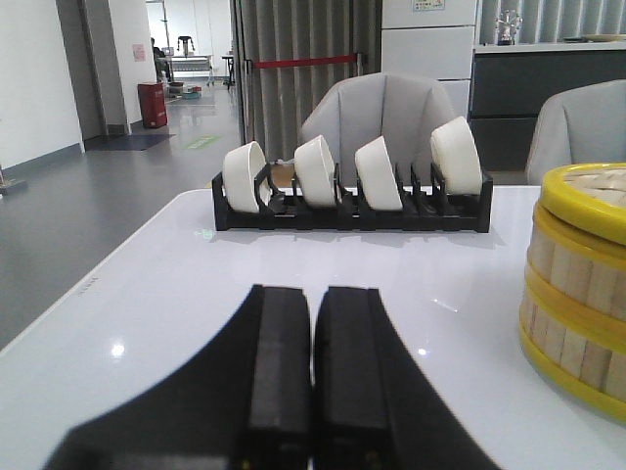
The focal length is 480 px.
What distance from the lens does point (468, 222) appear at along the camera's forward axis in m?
0.688

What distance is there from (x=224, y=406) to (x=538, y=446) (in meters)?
0.336

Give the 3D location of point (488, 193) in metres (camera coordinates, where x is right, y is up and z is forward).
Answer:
(0.245, 0.028, 0.674)

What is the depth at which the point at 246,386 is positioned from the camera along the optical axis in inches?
3.13

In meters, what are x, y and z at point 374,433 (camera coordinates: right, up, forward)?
(0.009, -0.034, 0.075)

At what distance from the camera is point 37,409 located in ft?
1.251

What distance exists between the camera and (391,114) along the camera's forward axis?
1.545 m

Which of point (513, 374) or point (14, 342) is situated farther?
point (14, 342)

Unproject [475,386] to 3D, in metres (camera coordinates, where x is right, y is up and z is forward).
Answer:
(0.131, -0.140, 0.392)

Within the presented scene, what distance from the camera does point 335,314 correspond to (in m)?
0.103

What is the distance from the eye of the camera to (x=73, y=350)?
0.456 m

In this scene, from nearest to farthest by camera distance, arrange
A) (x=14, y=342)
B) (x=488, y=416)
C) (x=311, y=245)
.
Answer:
(x=488, y=416) → (x=14, y=342) → (x=311, y=245)

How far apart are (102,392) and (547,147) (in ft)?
3.027

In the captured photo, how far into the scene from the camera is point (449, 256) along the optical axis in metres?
0.623

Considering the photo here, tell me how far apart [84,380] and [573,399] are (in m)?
0.399

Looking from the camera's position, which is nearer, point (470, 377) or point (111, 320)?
point (470, 377)

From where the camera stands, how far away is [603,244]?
1.090ft

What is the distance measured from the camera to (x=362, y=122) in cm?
156.3

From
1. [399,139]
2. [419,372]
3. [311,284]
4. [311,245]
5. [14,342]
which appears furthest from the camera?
[399,139]

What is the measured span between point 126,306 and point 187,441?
502mm

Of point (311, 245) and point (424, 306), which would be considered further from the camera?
point (311, 245)

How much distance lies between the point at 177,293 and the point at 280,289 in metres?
0.470
